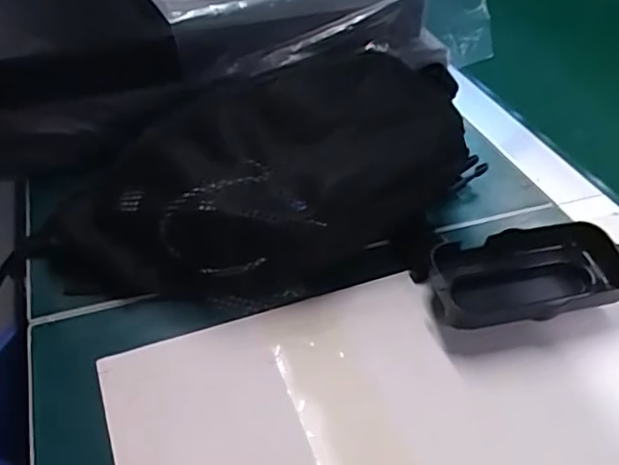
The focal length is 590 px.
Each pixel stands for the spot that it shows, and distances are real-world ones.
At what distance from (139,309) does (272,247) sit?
84 millimetres

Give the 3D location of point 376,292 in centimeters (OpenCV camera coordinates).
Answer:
(4.0, 3.6, 35.1)

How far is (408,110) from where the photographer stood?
0.424 m

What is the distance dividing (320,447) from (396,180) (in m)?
0.169

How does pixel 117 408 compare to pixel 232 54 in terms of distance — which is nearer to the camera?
pixel 117 408

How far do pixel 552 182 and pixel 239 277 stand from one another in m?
0.251

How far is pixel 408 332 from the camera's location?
32.6 centimetres

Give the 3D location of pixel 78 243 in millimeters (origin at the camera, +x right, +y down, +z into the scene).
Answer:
(-137, 7, 346)

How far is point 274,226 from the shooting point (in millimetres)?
341

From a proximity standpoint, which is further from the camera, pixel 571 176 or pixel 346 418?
pixel 571 176

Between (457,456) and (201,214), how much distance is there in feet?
0.605

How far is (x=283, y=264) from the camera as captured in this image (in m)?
0.344

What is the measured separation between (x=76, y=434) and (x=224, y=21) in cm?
27.5

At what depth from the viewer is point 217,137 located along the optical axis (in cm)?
34.8

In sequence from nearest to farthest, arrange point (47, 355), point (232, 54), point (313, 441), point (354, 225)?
point (313, 441) → point (47, 355) → point (354, 225) → point (232, 54)

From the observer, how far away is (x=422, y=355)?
1.042 feet

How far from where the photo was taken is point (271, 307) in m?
0.339

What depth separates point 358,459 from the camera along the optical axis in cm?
27.5

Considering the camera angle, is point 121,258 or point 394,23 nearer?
point 121,258

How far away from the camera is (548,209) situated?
1.368 ft

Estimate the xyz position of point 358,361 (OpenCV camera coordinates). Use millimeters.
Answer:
(26, 69, 313)

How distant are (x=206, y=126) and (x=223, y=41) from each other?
0.084 metres

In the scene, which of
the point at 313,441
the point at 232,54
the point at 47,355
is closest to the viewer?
the point at 313,441
